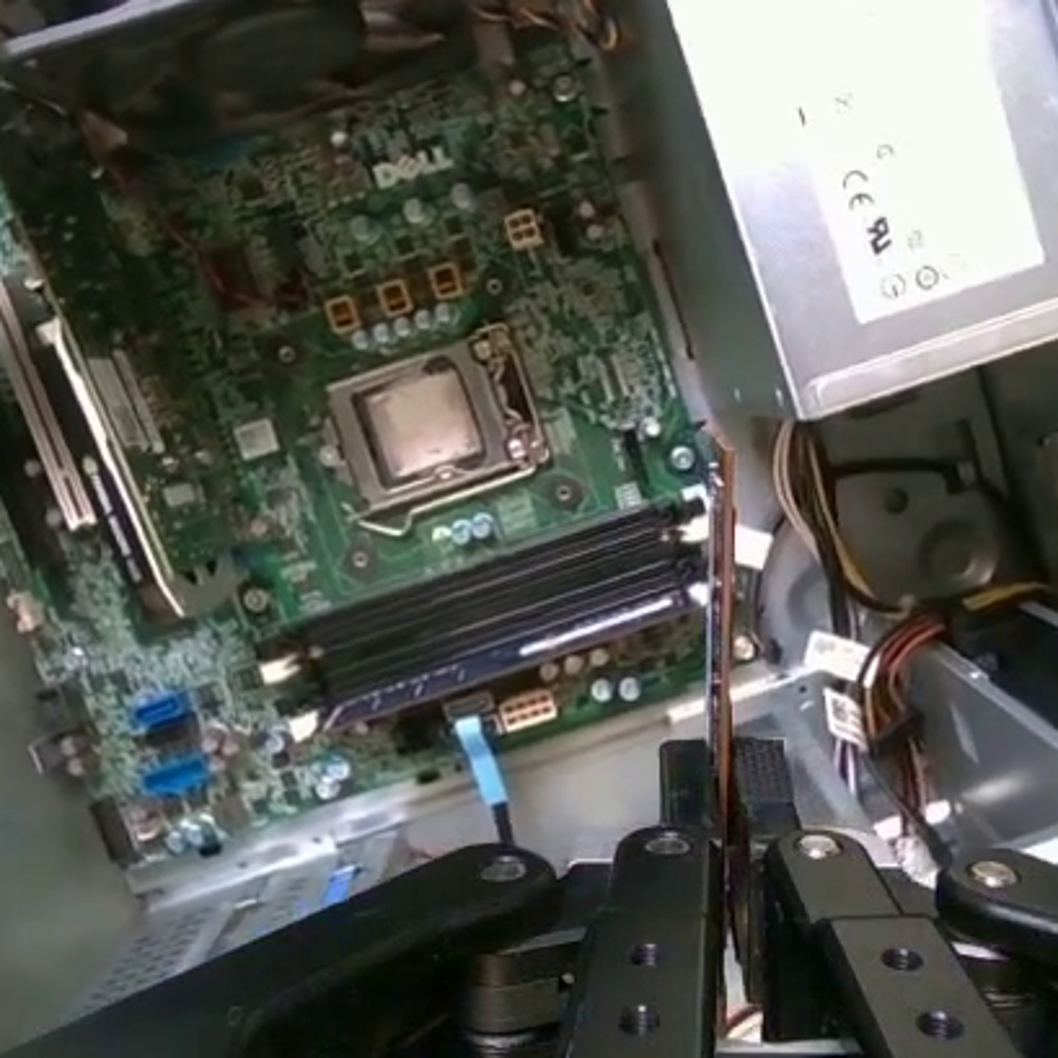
Can I get the width of the CPU socket at (x=435, y=425)? Tell me briefly.
For the CPU socket at (x=435, y=425), the width is 66 millimetres.
Now find how far the CPU socket at (x=435, y=425) is from the motherboard at (x=314, y=417). Tell me briefly.
The motherboard at (x=314, y=417) and the CPU socket at (x=435, y=425) sit about 43 millimetres from each other.
